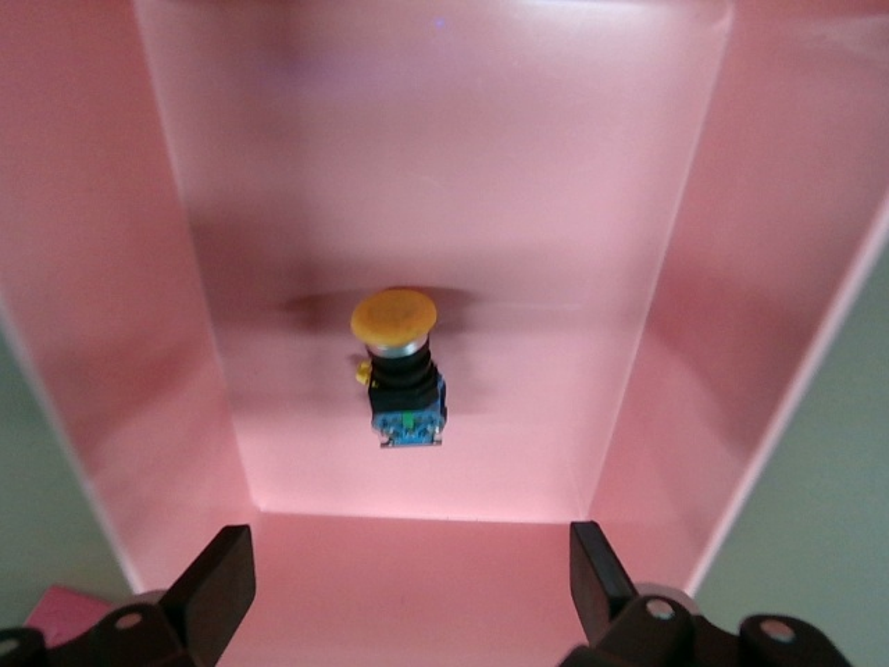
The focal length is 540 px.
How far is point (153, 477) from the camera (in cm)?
23.8
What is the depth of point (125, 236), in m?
0.204
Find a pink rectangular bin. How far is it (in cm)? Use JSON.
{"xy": [628, 191], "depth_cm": 23.0}
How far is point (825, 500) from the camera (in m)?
0.340
